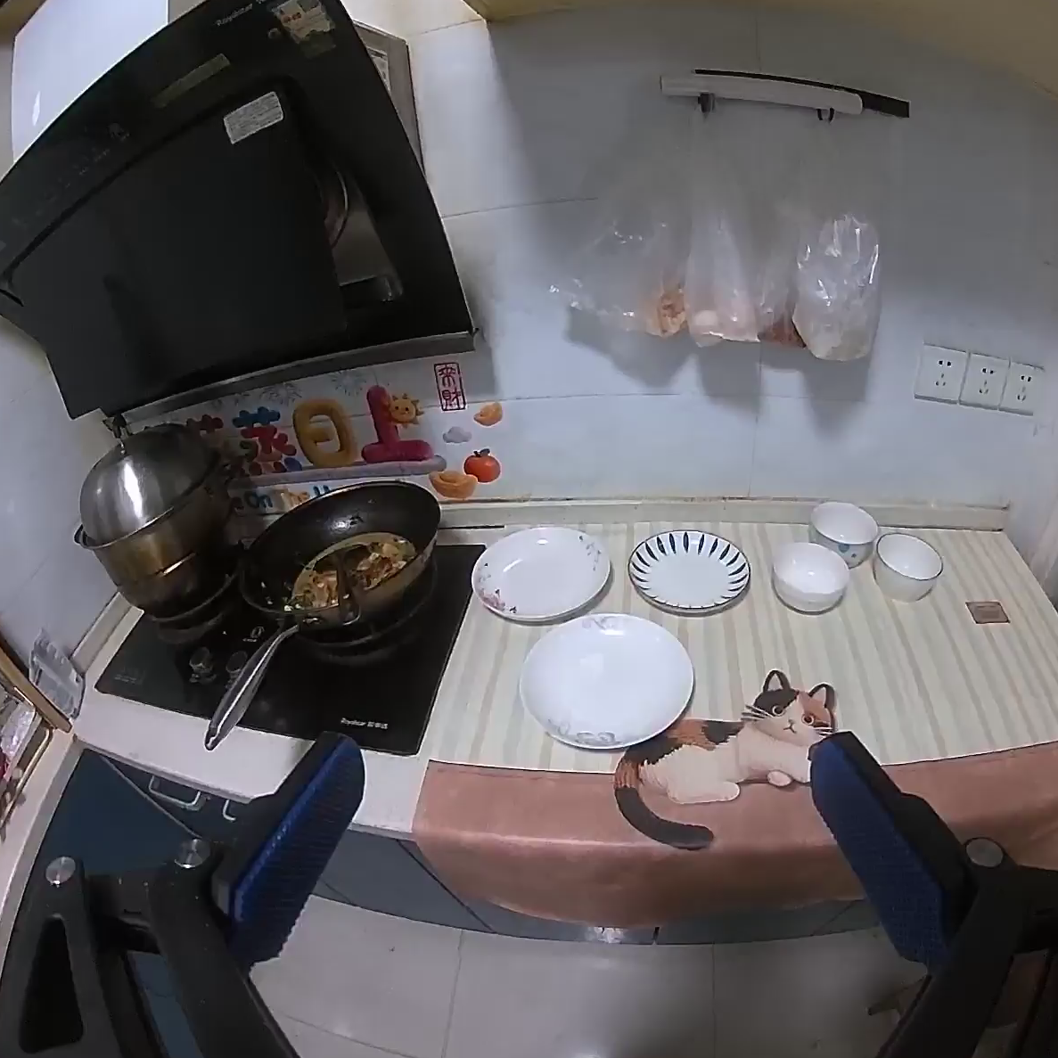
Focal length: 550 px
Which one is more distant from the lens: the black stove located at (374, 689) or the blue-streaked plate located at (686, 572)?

blue-streaked plate

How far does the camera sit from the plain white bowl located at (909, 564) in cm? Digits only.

80.0

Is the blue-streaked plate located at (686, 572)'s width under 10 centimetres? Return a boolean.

false

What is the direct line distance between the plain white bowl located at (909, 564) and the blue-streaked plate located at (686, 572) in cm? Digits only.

38.1

